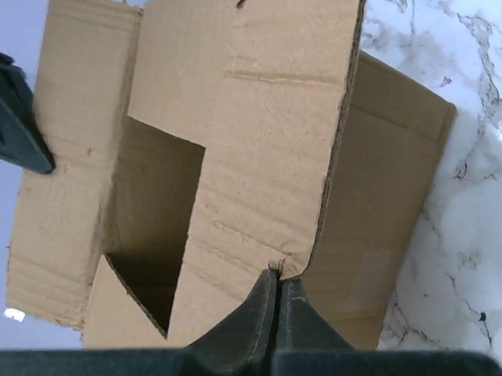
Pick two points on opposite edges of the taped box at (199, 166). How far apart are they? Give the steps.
Physical size ≈ 27.4 cm
Edge pixels: (58, 166), (435, 167)
Apparent size = √((435 - 58)² + (167 - 166)²) = 377 px
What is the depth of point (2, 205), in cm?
60.6
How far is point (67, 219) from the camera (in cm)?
29.2
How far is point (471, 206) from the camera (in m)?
0.263
